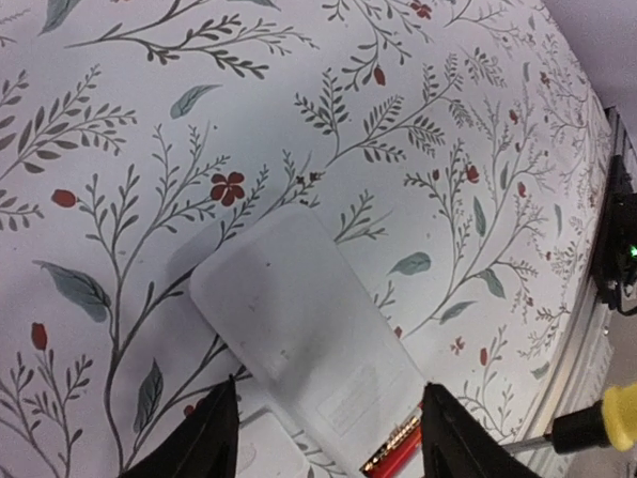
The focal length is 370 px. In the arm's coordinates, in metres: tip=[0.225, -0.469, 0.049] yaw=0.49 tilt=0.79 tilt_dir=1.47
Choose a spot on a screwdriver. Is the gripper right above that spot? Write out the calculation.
Screwdriver: pixel (605, 421)
Spot straight below the gripper: (288, 378)
Gap right in the picture ~ 0.048 m
Gap up in the picture ~ -0.005 m
Picture right, in the arm's axes = (cos(yaw), sin(yaw)) = (cos(0.49), sin(0.49)) = (0.882, 0.471)
Picture up, in the arm's axes = (-sin(yaw), cos(yaw)) = (-0.471, 0.882)
Move = gap right * picture right + gap up * picture up = 0.048 * (0.882, 0.471) + (-0.005) * (-0.471, 0.882) = (0.045, 0.018) m
Target = tip + move = (0.225, -0.469) + (0.045, 0.018) = (0.270, -0.451) m
Distance to move = sqrt(0.045**2 + 0.018**2) = 0.048 m
Lined up (within 0.02 m)? 0.048 >= 0.02, so no
